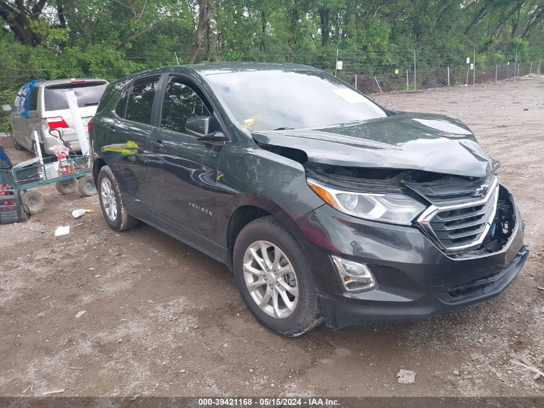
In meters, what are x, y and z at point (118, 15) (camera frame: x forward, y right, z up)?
(19.44, -6.59, 8.08)

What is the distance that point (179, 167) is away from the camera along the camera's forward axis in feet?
13.0

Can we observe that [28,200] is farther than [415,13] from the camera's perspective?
No

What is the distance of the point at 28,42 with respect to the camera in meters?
17.7

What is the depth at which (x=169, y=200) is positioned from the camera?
4.21 metres

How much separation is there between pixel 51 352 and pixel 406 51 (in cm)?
3437

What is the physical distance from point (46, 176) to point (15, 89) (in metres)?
11.0

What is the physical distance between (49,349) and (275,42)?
81.5ft

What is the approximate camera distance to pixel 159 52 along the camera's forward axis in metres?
20.5

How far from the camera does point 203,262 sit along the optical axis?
4629mm

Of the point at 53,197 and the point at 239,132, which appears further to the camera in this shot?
the point at 53,197

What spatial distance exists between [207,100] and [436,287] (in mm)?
2298

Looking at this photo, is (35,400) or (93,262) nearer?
(35,400)

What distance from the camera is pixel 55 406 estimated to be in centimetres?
269

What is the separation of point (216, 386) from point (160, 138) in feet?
7.83

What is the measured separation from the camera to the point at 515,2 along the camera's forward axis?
3912 cm

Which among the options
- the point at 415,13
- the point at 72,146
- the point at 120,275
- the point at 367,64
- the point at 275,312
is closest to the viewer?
the point at 275,312

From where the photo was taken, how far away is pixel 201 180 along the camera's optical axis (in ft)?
12.1

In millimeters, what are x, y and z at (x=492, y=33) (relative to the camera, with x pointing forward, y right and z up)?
(44344, 21594, 16669)

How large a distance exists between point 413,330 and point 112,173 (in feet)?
12.3

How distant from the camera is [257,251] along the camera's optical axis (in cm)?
325

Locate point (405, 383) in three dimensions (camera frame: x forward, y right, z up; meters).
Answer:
(2.68, 0.79, -1.06)

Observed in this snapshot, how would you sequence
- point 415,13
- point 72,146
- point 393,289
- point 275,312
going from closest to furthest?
point 393,289 → point 275,312 → point 72,146 → point 415,13
